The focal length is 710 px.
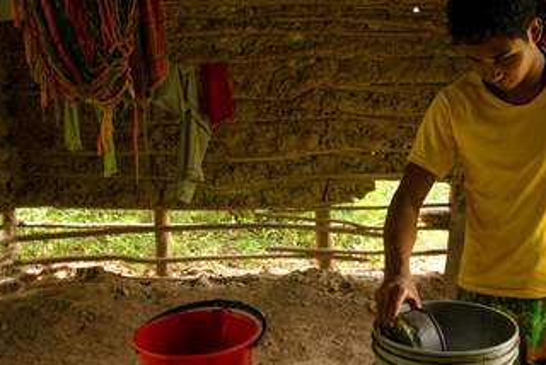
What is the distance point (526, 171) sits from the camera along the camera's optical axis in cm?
178

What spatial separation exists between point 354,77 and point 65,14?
2962mm

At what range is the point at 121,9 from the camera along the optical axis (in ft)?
7.42

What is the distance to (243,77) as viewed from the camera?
4.90 m

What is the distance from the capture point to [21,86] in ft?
16.9

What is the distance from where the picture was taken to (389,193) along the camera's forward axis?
7.60 metres

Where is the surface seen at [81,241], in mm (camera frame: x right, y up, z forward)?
(-2049, -633, 7543)

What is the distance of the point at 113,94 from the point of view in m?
2.33

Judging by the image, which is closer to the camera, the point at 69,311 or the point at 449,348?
the point at 449,348

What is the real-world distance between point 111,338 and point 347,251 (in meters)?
1.95

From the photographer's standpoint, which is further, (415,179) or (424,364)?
(415,179)

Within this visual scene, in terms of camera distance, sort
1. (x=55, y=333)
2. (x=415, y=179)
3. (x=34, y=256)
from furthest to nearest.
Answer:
1. (x=34, y=256)
2. (x=55, y=333)
3. (x=415, y=179)

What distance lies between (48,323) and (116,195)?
41.3 inches

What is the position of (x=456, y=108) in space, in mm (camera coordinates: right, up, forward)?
(475, 191, 1839)

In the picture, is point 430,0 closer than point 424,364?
No

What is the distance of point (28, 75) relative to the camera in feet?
16.7

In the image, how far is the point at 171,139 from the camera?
16.6ft

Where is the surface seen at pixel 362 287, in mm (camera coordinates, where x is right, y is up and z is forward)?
(654, -766, 5096)

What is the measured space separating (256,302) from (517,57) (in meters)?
3.47

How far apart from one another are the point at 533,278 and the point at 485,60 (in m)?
0.58

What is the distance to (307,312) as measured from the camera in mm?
4790

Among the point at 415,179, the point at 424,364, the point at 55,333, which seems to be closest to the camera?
the point at 424,364

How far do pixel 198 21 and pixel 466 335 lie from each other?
3.72 metres
